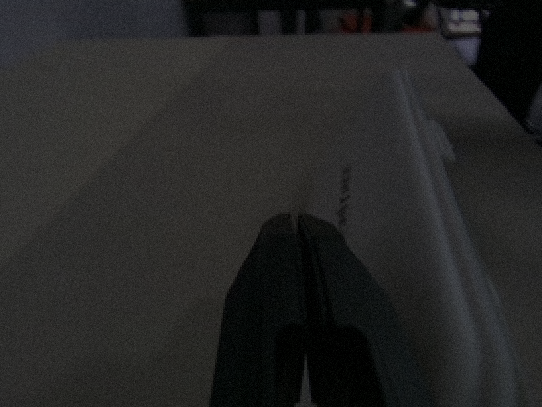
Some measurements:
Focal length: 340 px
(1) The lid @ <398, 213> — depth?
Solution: Approx. 4.1 in
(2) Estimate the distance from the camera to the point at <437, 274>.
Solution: Approx. 3.2 in
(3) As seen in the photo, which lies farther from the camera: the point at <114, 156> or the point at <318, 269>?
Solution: The point at <114, 156>
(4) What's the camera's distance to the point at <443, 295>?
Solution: Approx. 3.0 in
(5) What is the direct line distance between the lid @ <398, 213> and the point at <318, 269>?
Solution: Approx. 1.9 in
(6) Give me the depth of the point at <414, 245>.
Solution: Approx. 3.6 in
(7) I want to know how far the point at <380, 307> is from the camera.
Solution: Approx. 2.6 in
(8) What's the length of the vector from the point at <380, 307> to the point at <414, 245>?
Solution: Approx. 1.3 in
